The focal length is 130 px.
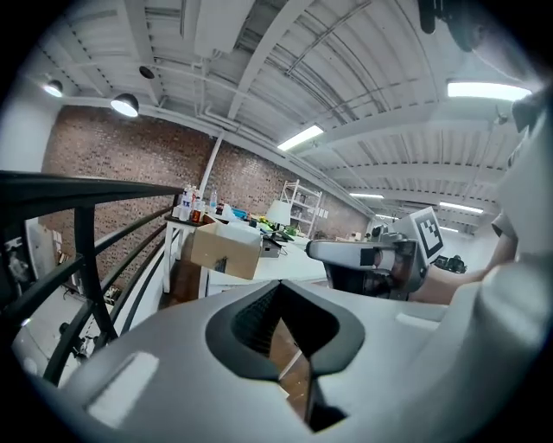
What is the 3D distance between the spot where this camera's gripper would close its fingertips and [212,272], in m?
0.428

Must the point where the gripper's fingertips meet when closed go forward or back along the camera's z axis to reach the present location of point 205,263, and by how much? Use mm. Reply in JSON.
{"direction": "forward", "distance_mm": 328}

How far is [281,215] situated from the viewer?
101.6 centimetres

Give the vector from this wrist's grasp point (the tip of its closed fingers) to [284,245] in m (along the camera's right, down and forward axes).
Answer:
(0.064, 0.204, 1.087)

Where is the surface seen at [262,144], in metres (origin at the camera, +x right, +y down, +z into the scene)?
(-0.380, -1.899, 3.096)

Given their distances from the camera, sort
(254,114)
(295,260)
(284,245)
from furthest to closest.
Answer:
(254,114) → (284,245) → (295,260)

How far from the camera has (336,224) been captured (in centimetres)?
558.7

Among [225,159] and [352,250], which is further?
[225,159]

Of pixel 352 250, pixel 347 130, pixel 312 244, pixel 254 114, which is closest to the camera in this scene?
pixel 352 250

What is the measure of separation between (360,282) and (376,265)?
0.166ft

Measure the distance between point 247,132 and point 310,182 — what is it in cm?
264.7

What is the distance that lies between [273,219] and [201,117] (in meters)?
3.041

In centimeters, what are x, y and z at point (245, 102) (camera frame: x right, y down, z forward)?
(-64.0, -236.8, 213.0)

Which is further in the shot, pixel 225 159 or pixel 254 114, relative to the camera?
pixel 225 159

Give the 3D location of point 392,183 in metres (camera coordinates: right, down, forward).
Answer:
(3.784, -1.108, 3.378)

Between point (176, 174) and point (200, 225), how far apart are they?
97.68 inches

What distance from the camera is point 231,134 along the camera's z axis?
9.497ft

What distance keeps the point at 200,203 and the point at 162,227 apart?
47.4cm

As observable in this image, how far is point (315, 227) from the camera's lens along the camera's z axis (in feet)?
16.231

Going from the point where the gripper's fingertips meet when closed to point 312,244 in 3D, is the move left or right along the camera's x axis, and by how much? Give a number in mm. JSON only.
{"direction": "right", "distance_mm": 34}

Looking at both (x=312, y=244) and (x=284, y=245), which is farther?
(x=284, y=245)

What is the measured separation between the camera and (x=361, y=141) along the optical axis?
2.303 meters

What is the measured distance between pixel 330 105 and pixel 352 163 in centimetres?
215.5

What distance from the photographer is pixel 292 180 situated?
406.3 cm

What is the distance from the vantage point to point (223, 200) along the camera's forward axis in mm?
3167

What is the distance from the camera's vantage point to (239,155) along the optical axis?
3.147m

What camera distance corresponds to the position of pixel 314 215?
4061 millimetres
